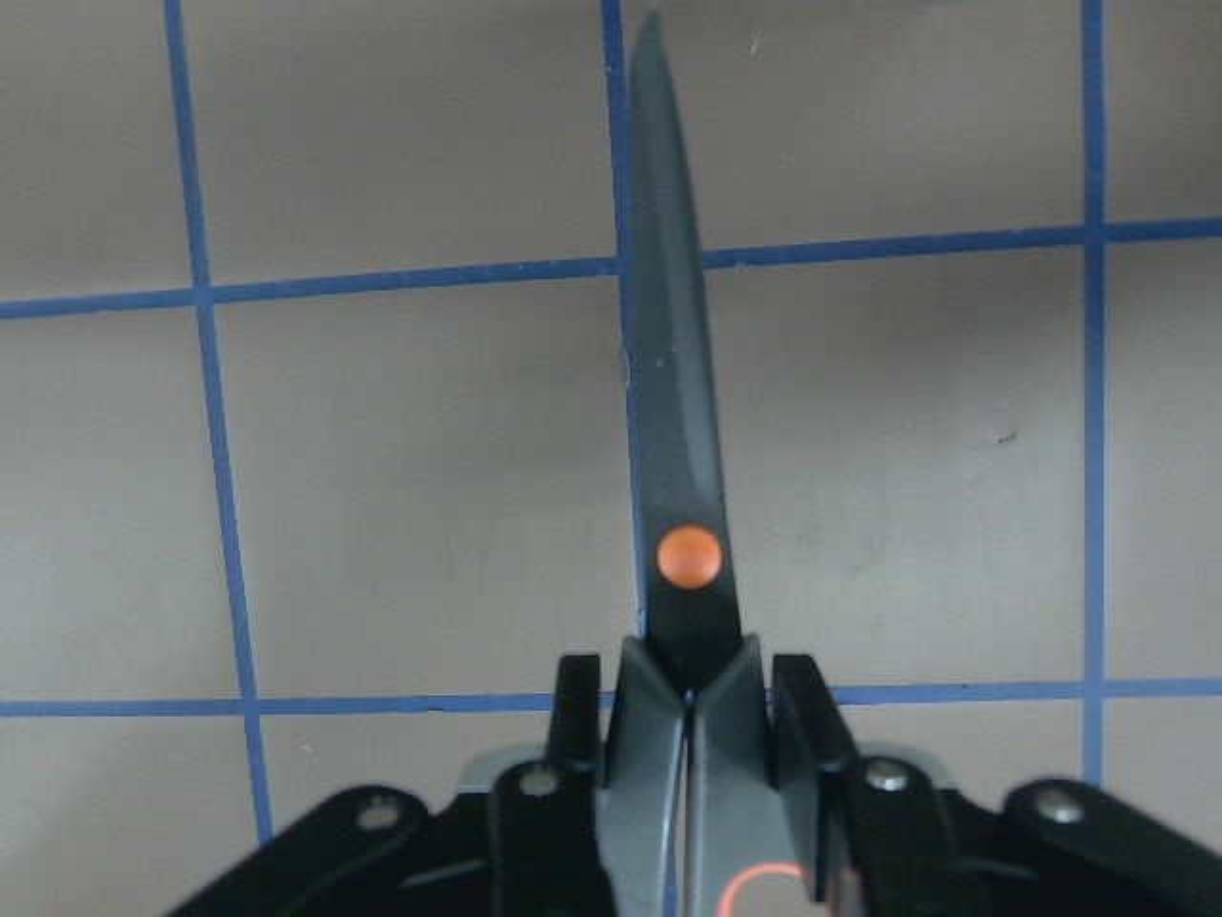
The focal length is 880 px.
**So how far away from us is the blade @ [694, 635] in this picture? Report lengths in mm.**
~144 millimetres

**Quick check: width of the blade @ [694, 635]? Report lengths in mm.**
~13 millimetres

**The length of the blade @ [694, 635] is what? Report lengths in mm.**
~102 millimetres

